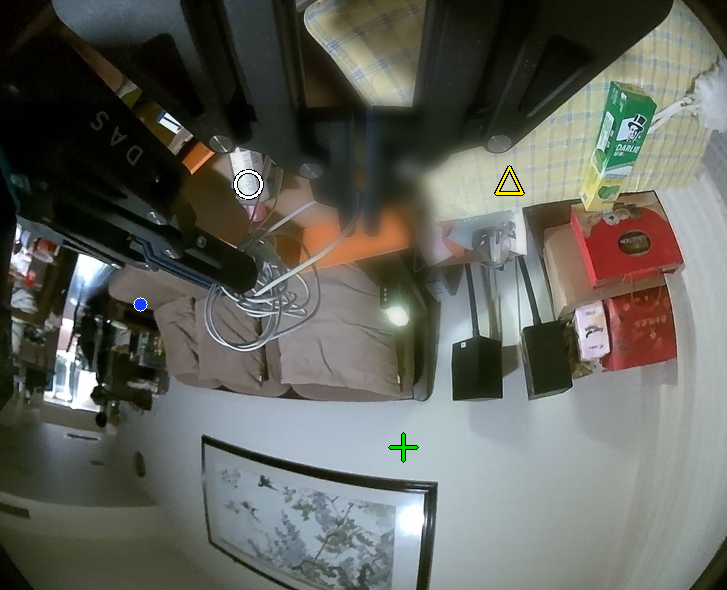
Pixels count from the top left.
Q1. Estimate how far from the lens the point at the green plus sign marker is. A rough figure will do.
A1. 114 centimetres.

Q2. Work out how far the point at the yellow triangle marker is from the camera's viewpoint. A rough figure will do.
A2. 38 centimetres.

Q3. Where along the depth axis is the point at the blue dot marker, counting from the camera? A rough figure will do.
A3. 155 centimetres.

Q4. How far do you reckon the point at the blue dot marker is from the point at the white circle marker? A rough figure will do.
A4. 184 centimetres.

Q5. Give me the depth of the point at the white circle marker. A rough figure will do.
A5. 34 centimetres.

